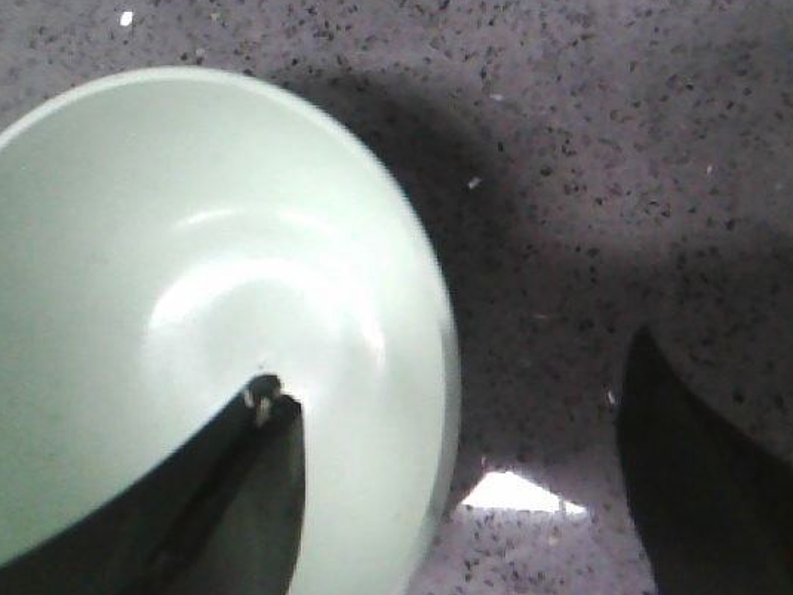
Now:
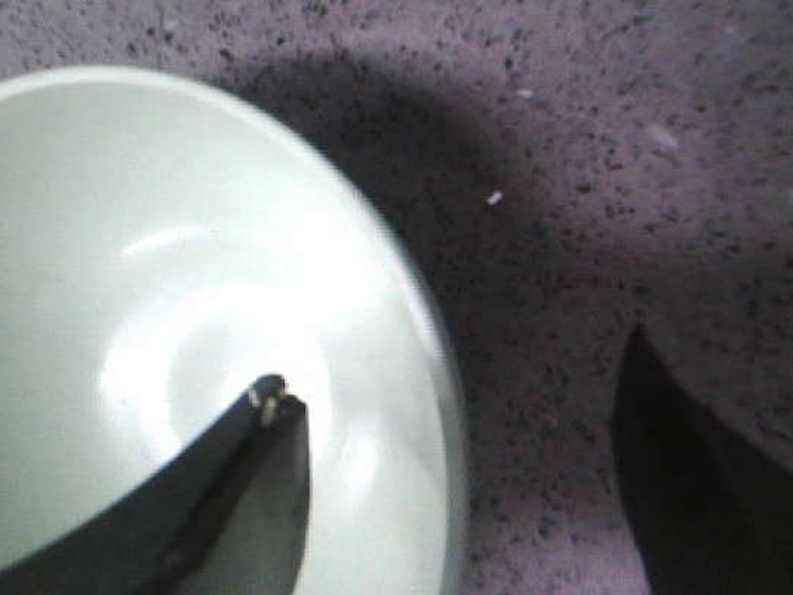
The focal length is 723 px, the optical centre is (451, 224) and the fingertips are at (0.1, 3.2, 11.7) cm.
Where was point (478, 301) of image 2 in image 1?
[462, 268]
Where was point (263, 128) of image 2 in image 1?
[307, 114]
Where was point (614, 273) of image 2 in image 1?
[572, 240]
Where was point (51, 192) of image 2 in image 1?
[112, 178]
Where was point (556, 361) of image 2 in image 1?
[528, 313]
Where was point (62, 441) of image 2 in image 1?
[107, 401]
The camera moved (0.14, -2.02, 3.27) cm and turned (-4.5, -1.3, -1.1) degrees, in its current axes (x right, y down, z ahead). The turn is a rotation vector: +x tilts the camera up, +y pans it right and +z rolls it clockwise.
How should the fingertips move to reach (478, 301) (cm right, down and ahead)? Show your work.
Same point in image 1: (462, 268)
Lens distortion: small
Without the rotation = (462, 268) rotated by (4.5, 1.3, 1.1) degrees = (478, 212)
Shift in y = 212 - 301 = -89 px
Pixels from centre = 212 - 224 = -12 px
Depth = (focal length * move down - pixels from centre * move ahead) / shift = (723 * (-2.02) - (-12) * 3.27) / (-89) = (-1460.46 - (-39.24)) / (-89) = -1421.22 / (-89) = 16.0 cm
Right of the camera = (x - centre x) * depth / focal length = (478 - 451) * 16.0 / 723 = 0.6 cm
Down from the camera = (y - centre y) * depth / focal length = (301 - 224) * 16.0 / 723 = 1.7 cm
Offset = (right, down, depth) - fingertips = (0.6, 1.7, 16.0) - (0.1, 3.2, 11.7) = (0.5, -1.5, 4.3) cm
Would closing now pinch that exact spot? no
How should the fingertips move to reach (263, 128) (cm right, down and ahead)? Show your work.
Same point in image 1: (307, 114)
Lens distortion: small
Without the rotation = (307, 114) rotated by (4.5, 1.3, 1.1) degrees = (325, 53)
Shift in y = 53 - 128 = -75 px
Pixels from centre = 53 - 224 = -171 px
Depth = (focal length * move down - pixels from centre * move ahead) / shift = (723 * (-2.02) - (-171) * 3.27) / (-75) = (-1460.46 - (-559.17)) / (-75) = -901.29 / (-75) = 12.0 cm
Right of the camera = (x - centre x) * depth / focal length = (263 - 451) * 12.0 / 723 = -3.1 cm
Down from the camera = (y - centre y) * depth / focal length = (128 - 224) * 12.0 / 723 = -1.6 cm
Offset = (right, down, depth) - fingertips = (-3.1, -1.6, 12.0) - (0.1, 3.2, 11.7) = (-3.2, -4.8, 0.3) cm
Would closing now pinch that exact spot? no
